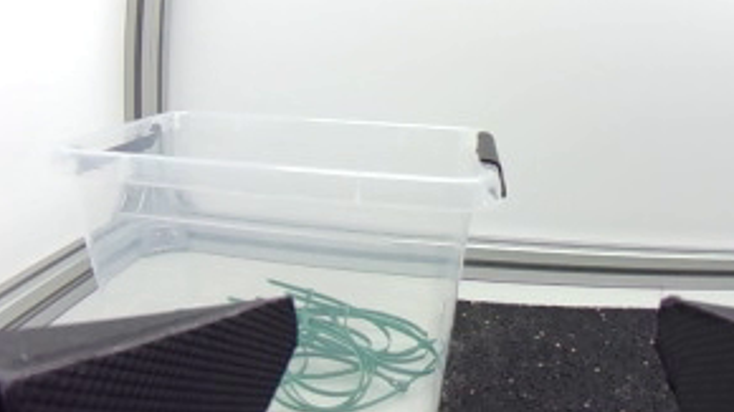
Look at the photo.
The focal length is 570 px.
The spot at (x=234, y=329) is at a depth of 7.6 cm.
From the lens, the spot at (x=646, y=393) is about 36.0 cm away.
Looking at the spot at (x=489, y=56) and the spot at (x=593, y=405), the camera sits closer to the spot at (x=593, y=405).
